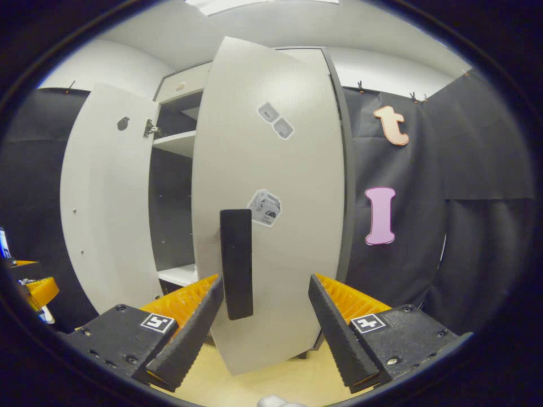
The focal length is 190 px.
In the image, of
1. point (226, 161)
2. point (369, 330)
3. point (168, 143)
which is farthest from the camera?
point (168, 143)

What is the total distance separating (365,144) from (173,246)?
85.7cm

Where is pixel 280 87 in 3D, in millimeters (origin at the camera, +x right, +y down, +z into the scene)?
(18, -215, 239)

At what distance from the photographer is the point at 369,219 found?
0.684 m

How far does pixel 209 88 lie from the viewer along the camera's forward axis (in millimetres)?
206

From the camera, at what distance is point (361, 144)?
0.690 meters

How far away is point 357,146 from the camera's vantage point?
69.8 cm

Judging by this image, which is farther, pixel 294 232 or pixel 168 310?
pixel 294 232

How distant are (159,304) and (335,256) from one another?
0.829 feet

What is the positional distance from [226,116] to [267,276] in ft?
0.868

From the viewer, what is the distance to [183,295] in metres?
0.099

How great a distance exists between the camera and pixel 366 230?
2.253 ft

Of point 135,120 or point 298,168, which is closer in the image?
point 298,168

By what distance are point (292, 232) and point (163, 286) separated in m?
0.423

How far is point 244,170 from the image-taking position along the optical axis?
22.9 cm

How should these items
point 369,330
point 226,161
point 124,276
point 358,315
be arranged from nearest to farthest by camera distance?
point 369,330 < point 358,315 < point 226,161 < point 124,276

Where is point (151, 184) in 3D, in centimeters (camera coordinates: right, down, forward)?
(-30.1, -5.6, 38.1)

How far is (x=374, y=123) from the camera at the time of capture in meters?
0.662

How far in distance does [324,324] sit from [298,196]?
0.188 meters

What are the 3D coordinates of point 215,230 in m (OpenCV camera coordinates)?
(-0.070, 0.039, 0.218)

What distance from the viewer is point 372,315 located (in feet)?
0.217

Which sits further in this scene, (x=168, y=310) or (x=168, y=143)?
(x=168, y=143)

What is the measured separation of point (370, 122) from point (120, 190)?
0.956m
